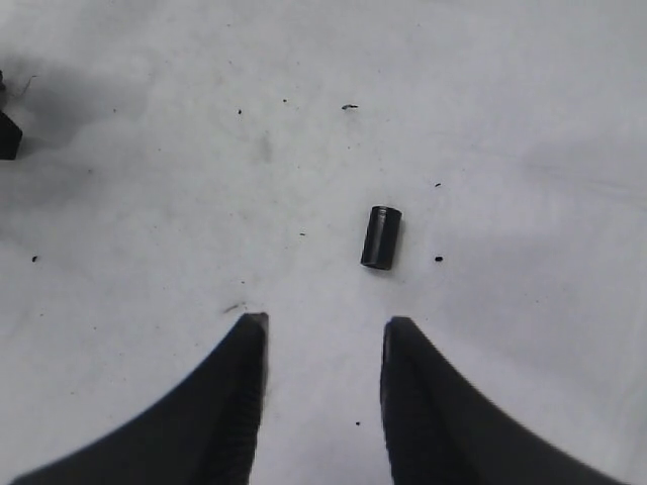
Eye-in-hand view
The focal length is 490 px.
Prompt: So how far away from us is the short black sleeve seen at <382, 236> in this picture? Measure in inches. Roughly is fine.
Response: 11 inches

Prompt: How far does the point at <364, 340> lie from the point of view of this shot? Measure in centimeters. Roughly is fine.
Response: 29 centimeters

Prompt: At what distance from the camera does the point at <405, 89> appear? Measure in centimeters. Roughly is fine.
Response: 32 centimeters

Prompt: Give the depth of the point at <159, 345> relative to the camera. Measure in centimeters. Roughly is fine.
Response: 29 centimeters

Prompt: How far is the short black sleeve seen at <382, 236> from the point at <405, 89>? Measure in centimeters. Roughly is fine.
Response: 10 centimeters

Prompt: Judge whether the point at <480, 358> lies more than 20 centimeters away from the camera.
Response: yes

